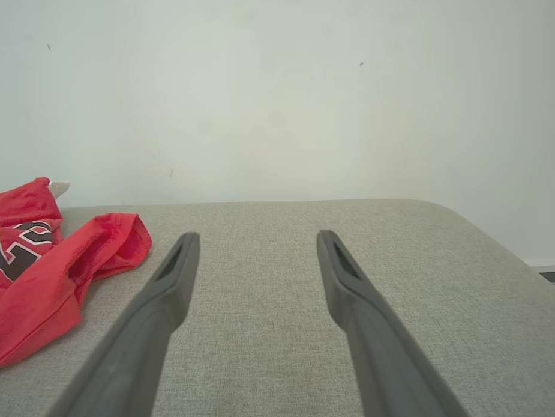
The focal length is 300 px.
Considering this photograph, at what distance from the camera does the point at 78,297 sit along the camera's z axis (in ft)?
0.80

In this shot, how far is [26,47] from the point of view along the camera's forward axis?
50.4 cm

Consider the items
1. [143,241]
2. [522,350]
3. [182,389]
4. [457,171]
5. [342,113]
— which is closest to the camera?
[182,389]

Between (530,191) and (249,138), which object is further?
(530,191)

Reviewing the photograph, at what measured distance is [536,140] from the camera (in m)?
0.64

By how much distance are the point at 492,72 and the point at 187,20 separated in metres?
0.59

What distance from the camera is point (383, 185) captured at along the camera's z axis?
664 millimetres

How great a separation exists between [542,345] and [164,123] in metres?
0.62

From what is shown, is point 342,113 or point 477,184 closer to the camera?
point 342,113

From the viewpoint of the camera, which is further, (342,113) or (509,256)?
(342,113)

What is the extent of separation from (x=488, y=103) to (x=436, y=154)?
13.8 centimetres

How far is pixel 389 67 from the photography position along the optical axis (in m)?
0.56

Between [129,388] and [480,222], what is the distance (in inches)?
33.05

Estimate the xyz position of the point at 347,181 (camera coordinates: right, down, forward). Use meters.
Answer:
(0.154, -0.060, 0.655)

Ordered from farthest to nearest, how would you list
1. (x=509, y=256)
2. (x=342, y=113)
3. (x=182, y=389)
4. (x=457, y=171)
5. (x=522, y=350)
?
(x=457, y=171) > (x=342, y=113) > (x=509, y=256) > (x=522, y=350) > (x=182, y=389)

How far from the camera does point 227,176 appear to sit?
0.63 meters

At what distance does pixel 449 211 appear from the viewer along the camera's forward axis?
0.49 m

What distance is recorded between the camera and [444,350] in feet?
0.76

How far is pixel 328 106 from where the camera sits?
0.58 meters

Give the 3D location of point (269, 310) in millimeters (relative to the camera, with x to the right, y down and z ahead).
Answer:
(-7, 89, 258)

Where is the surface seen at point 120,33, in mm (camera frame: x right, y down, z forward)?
(-281, -312, 508)

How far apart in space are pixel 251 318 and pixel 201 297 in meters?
0.05

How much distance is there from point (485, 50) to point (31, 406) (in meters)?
0.80
